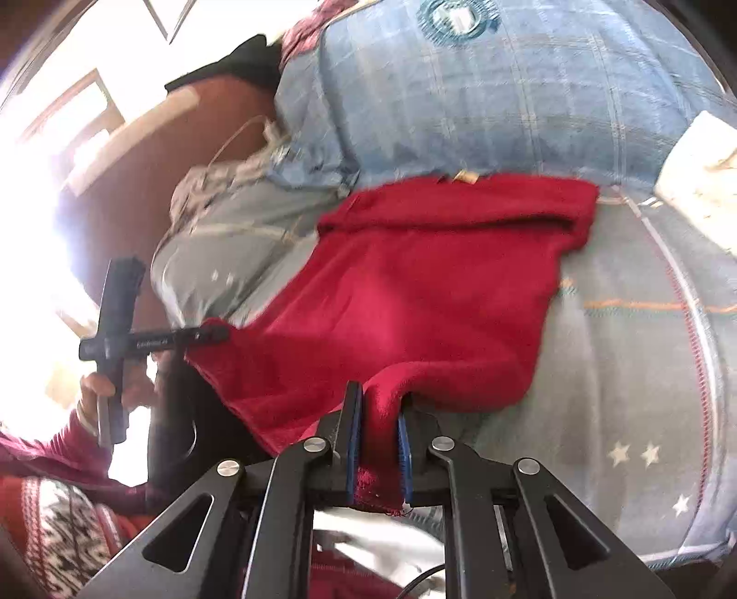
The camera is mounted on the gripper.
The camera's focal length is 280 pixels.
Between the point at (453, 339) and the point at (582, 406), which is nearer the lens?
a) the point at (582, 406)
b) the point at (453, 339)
a) the point at (582, 406)
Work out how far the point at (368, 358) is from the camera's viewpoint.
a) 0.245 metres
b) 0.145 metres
a) 0.245 metres
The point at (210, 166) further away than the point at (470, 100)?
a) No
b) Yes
b) Yes
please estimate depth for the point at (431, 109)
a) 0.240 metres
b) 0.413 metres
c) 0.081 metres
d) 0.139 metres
b) 0.413 metres
